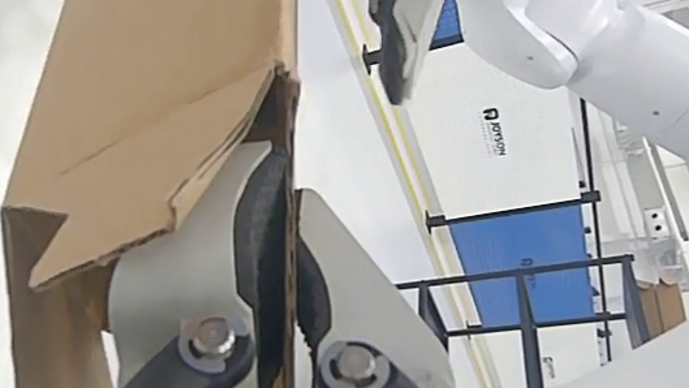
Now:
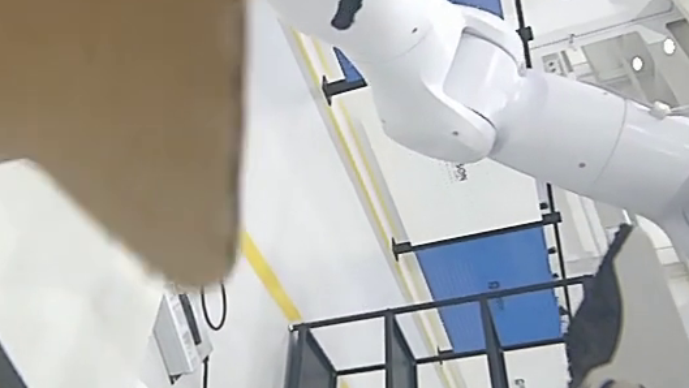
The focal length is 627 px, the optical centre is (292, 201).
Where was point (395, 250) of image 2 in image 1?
[428, 223]
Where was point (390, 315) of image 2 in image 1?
[423, 287]
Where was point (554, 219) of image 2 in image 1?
[592, 197]
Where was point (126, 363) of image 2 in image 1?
hidden
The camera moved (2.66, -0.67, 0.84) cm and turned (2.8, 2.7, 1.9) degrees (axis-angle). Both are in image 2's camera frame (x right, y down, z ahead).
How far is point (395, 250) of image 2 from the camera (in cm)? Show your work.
In image 1: (428, 223)
Lens distortion: small
Corrected for the turn = (428, 223) rotated by (-2.8, -2.7, -1.9) degrees = (399, 249)
Disparity in x = 399 - 395 = 4 px, too small to triangulate
Depth ~ 408.2 cm
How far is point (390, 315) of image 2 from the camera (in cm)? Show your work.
In image 1: (423, 287)
Lens distortion: small
Corrected for the turn = (423, 287) rotated by (-2.8, -2.7, -1.9) degrees = (397, 314)
Disparity in x = 397 - 390 = 7 px, too small to triangulate
Depth ~ 225.6 cm
